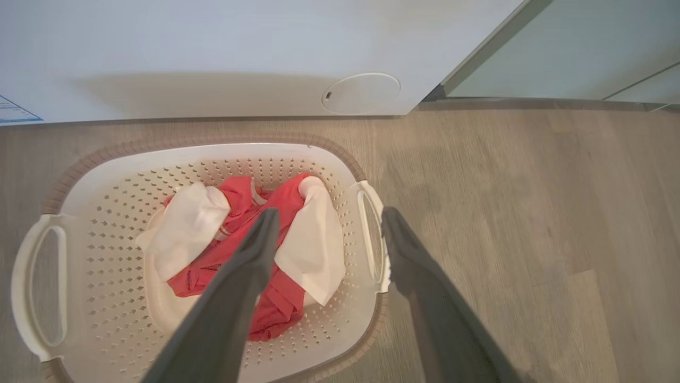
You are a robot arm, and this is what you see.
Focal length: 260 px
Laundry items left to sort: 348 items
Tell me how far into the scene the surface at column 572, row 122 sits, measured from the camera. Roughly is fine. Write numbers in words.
six hundred twenty-five millimetres

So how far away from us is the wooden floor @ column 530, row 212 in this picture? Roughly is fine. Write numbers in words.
five hundred twenty-three millimetres

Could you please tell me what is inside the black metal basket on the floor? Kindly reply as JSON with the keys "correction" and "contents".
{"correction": "The basket is not black metal; it is off-white and looks like plastic.", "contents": "red and white fabric items"}

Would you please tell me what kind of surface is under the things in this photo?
They are on a floor with a brownish-grey wood-look finish.

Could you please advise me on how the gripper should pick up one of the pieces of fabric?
Please pinch a raised fold of the fabric gently and lift it slowly so that it doesn't drag other pieces along.

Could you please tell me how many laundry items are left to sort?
There are 348 items left to sort.

